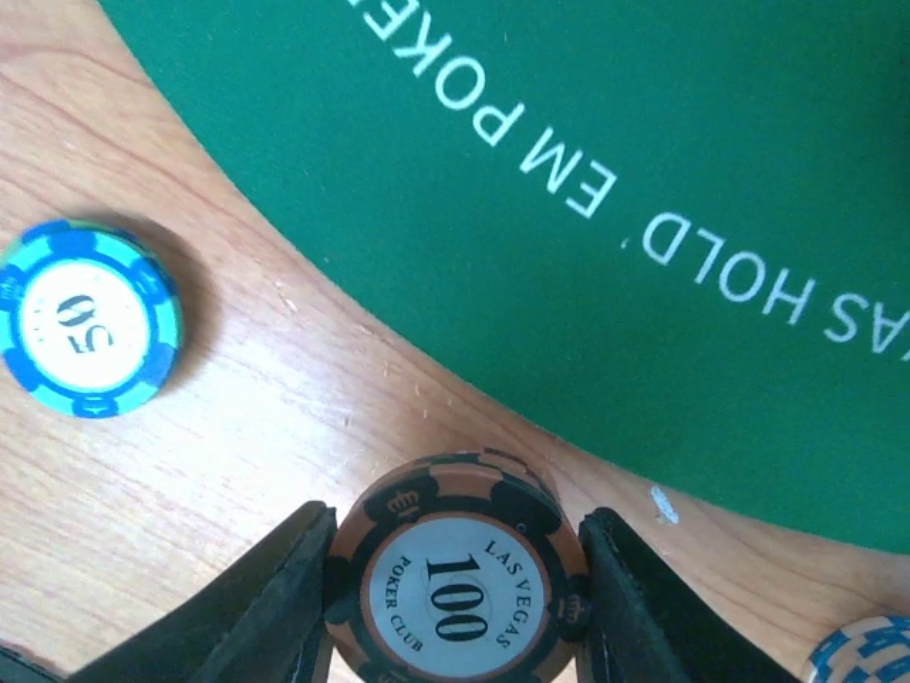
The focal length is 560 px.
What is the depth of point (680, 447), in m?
0.123
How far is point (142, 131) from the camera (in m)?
0.119
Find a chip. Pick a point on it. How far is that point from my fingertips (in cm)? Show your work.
Where the fingertips would meet: pixel (462, 538), depth ≈ 9.5 cm
Chip: pixel (457, 565), depth ≈ 8.2 cm
Forward = object depth - fingertip depth = 8.2 - 9.5 = -1.3 cm
Right of the fingertips ≈ -0.1 cm
Down from the fingertips ≈ 0.0 cm
Straight-line distance = √(forward² + right² + down²) = √((-1.3)² + (-0.1)² + 0.0²) = 1.3 cm
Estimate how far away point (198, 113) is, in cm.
11.6
